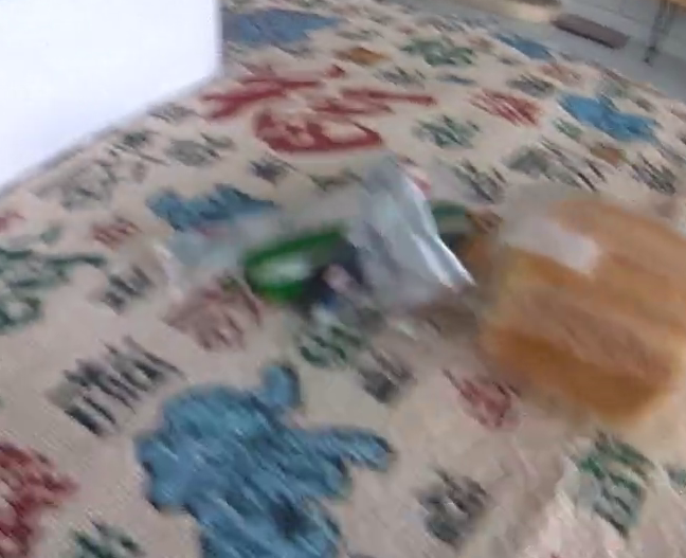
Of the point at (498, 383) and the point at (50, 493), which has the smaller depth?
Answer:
the point at (50, 493)
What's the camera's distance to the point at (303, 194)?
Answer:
0.308 m
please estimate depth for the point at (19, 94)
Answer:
0.290 m
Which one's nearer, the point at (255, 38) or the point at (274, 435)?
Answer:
the point at (274, 435)
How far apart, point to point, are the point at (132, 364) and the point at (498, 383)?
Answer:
0.129 m
